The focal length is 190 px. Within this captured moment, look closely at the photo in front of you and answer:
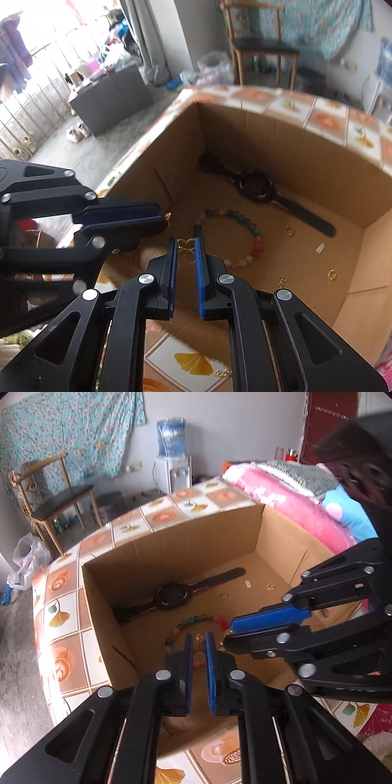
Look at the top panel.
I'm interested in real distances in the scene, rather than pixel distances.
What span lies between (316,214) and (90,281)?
10.22 inches

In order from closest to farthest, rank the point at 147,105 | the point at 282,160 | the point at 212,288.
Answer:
the point at 212,288, the point at 282,160, the point at 147,105

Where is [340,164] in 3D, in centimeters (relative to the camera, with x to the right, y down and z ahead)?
(16.7, -3.7, 16.4)

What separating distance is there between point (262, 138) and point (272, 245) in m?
0.132

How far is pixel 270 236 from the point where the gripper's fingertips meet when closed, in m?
0.130

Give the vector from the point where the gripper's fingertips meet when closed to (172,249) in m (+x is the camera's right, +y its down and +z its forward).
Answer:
(-0.009, -0.009, -0.030)

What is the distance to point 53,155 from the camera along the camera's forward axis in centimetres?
131.7

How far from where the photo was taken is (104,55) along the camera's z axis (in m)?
0.982

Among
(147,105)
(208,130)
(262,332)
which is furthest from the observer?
(147,105)

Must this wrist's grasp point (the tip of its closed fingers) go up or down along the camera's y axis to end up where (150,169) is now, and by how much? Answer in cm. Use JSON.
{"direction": "up", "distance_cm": 6.8}

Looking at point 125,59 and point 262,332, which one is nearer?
point 262,332

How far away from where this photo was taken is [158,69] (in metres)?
1.306

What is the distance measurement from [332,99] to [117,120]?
5.535 feet

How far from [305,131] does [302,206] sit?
0.103m

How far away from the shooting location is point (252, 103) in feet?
1.189

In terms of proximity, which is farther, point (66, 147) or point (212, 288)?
point (66, 147)

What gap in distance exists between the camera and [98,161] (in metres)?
1.073

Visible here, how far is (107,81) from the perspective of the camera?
94.9 cm

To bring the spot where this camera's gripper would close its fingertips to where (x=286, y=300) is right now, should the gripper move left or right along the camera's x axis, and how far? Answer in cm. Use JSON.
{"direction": "right", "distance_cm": 3.9}

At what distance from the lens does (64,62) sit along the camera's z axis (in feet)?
4.208

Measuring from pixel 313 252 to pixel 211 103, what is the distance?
22.6 cm

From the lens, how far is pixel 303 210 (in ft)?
0.720

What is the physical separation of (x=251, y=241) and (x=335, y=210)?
134mm

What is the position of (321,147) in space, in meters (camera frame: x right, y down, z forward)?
(0.141, -0.054, 0.170)

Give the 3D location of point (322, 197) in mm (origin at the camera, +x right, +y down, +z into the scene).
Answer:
(174, 2, 212)

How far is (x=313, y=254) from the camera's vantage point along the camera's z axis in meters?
0.190

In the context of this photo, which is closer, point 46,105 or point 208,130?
point 208,130
